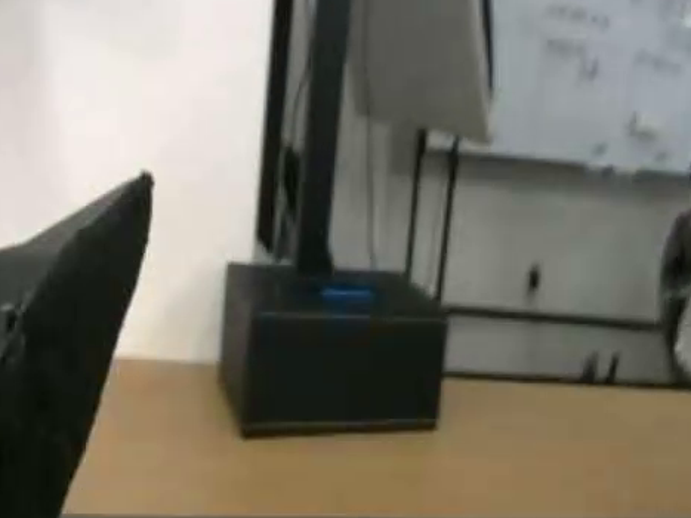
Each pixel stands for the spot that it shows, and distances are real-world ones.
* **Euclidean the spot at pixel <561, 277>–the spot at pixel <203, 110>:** 114.2 in
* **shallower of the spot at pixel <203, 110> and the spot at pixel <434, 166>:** The spot at pixel <203, 110>
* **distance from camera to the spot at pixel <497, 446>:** 28.4 in
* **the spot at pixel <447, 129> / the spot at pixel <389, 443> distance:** 53.8 in
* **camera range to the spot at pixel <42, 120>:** 28.8 in
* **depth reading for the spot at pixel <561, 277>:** 134.0 in
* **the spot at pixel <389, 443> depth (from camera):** 27.4 in
